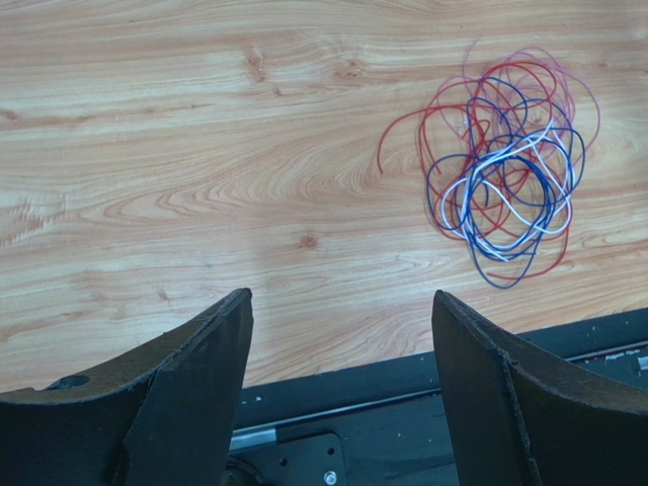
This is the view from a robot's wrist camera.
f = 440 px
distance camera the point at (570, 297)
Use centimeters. 41.9 centimetres
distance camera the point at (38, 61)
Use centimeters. 38.5 centimetres
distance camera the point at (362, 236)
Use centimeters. 40.1 centimetres
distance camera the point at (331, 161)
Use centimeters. 40.6 centimetres
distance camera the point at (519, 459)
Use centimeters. 7.3 centimetres
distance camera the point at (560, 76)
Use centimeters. 44.5 centimetres
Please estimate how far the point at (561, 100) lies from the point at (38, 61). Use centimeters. 49.5 centimetres
